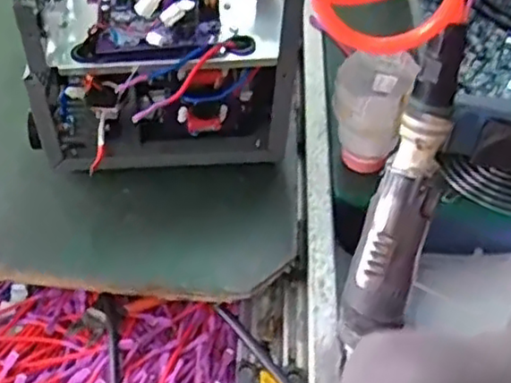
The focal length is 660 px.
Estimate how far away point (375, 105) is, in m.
0.536
